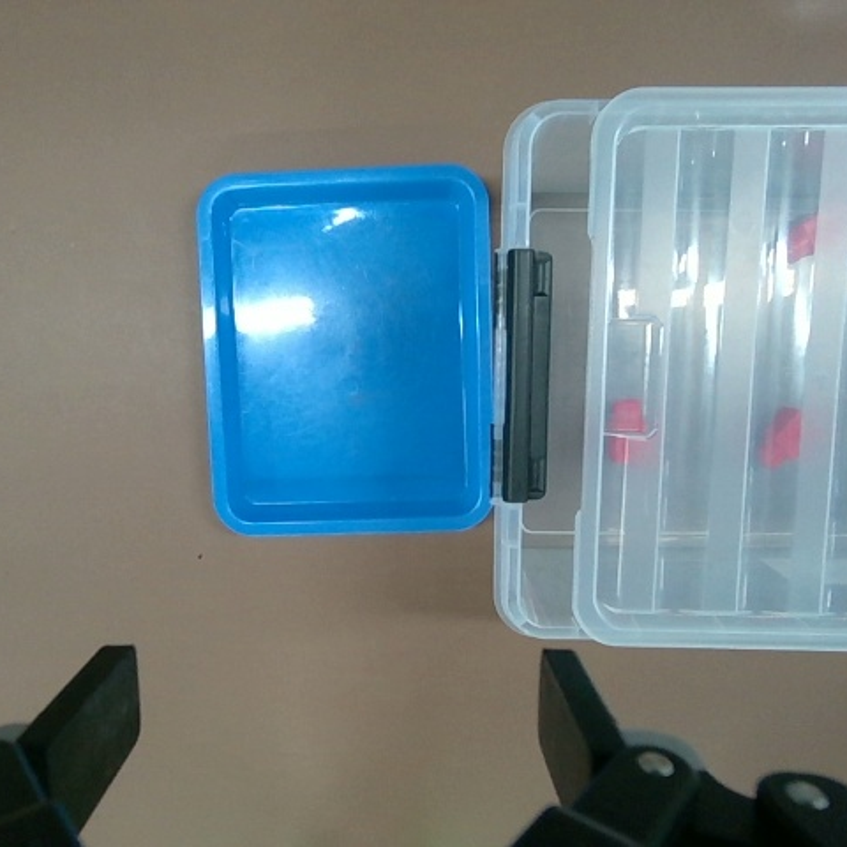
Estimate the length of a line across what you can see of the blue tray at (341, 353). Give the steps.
Real size ≈ 33.1 cm
Opposite edges: (341, 169), (356, 532)
Size in pixels = √((356 − 341)² + (532 − 169)²) = 363 px
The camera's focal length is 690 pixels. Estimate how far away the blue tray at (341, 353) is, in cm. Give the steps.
Depth = focal length × real size ÷ size in pixels = 690 × 33.1 ÷ 363 = 62.9 cm
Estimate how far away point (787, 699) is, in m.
0.676
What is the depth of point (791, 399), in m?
0.461
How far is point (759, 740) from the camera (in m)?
0.680
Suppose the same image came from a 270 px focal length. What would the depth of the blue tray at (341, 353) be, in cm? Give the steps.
Depth = focal length × real size ÷ size in pixels = 270 × 33.1 ÷ 363 = 24.6 cm
